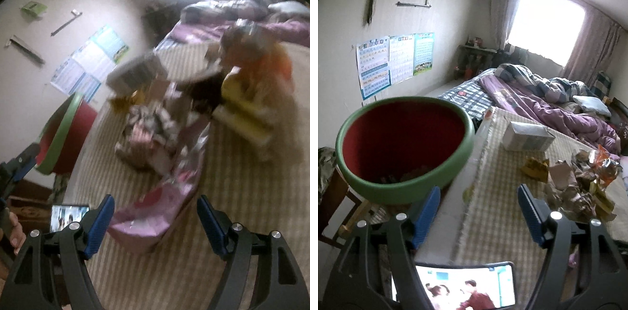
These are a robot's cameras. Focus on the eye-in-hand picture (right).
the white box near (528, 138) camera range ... 262 mm
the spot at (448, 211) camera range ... 193 mm
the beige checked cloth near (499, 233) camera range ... 180 mm
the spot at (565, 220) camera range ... 63 mm
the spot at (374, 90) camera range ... 1084 mm
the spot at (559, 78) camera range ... 1393 mm
